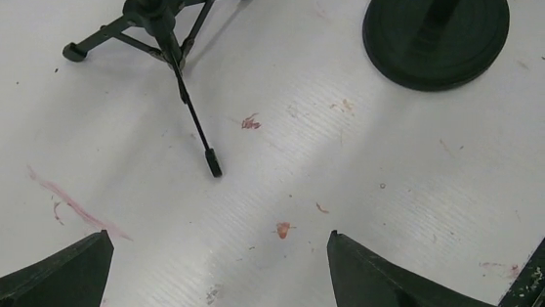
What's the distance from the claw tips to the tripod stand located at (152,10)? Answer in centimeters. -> My estimate: 17.9 centimeters.
